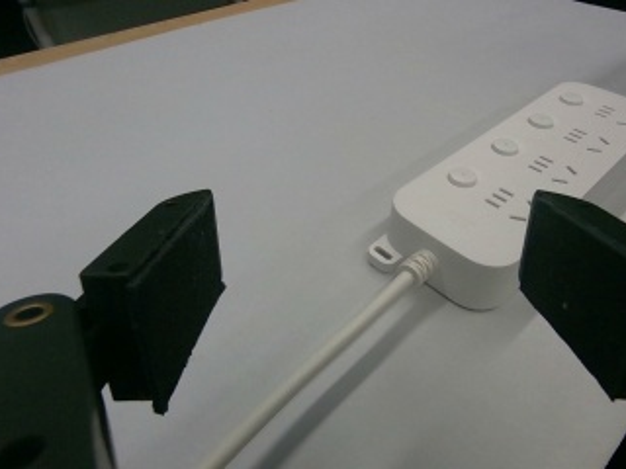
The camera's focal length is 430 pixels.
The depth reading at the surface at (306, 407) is 16.8 centimetres.
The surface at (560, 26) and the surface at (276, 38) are 32.4 centimetres apart.
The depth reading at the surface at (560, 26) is 46.6 centimetres.
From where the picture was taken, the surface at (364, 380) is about 17.5 centimetres away.
